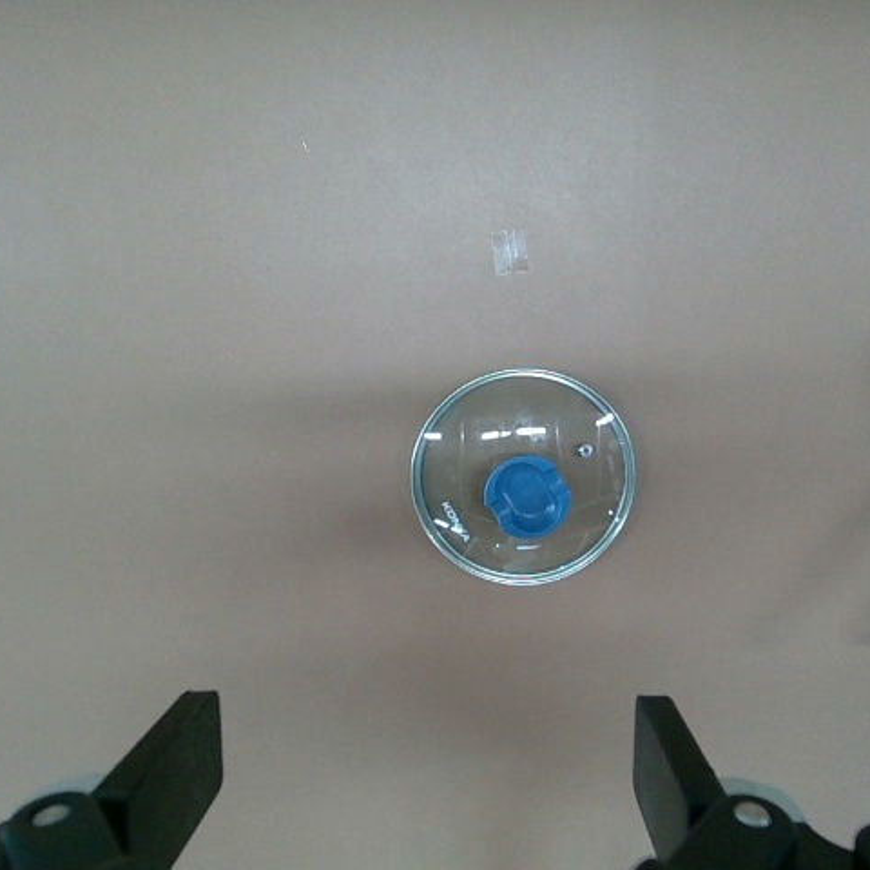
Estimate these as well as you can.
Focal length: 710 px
Input: Tell me how to nudge the arm so it's aiming right at the lid seen at <524, 457>.
Output: right: 5 centimetres and up: 2 centimetres
Input: How far left or right of the fingertips is the blue knob seen at <528, 493>?
Output: right: 5 centimetres
Input: Depth to the blue knob seen at <528, 493>, please.
Output: 49 centimetres
